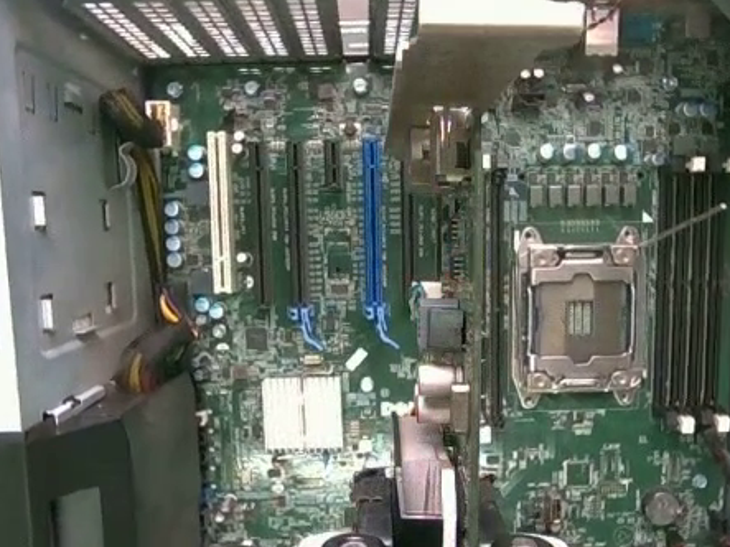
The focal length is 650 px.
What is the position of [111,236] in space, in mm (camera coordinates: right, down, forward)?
(-120, -17, 311)

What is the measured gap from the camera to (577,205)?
0.360m

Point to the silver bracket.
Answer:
(462, 33)

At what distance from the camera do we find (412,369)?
365mm

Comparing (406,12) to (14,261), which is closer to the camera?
(14,261)

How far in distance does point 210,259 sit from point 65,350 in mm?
116

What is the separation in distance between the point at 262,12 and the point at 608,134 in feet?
0.647

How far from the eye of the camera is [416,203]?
14.17 inches

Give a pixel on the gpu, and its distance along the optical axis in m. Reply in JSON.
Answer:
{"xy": [425, 478], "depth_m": 0.124}

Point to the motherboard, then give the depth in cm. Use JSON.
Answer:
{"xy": [307, 333], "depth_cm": 35.5}

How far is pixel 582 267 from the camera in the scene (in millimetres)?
357

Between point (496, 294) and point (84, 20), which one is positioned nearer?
point (84, 20)

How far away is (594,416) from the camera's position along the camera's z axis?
1.202 ft

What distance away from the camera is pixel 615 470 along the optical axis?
36.8cm

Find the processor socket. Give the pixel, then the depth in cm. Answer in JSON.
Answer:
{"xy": [577, 317], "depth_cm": 36.2}

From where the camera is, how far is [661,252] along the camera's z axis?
35.8cm

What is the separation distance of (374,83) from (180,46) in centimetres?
10.2

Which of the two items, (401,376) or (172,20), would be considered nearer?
(172,20)

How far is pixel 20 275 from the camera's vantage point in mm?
229

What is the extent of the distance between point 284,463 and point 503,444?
0.127 metres

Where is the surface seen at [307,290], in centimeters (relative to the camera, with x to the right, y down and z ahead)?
(-3.2, 1.0, 36.1)
